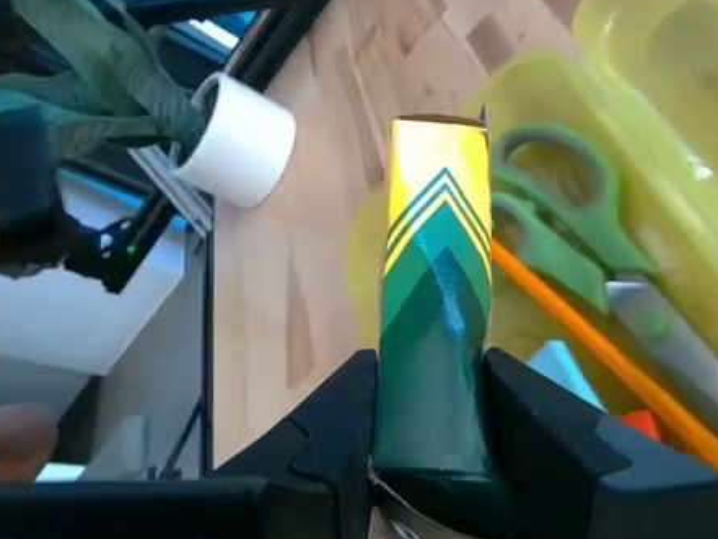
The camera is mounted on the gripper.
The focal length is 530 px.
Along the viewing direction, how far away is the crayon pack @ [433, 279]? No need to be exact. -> About 4 inches
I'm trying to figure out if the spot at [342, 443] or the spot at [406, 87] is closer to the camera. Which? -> The spot at [342, 443]
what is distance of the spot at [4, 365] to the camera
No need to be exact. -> About 121 inches
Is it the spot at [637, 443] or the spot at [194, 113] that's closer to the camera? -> The spot at [637, 443]
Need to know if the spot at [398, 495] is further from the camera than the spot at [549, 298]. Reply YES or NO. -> NO
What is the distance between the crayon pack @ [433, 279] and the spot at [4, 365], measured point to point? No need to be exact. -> About 144 inches
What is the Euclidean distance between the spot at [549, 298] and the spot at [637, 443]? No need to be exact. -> About 6 inches
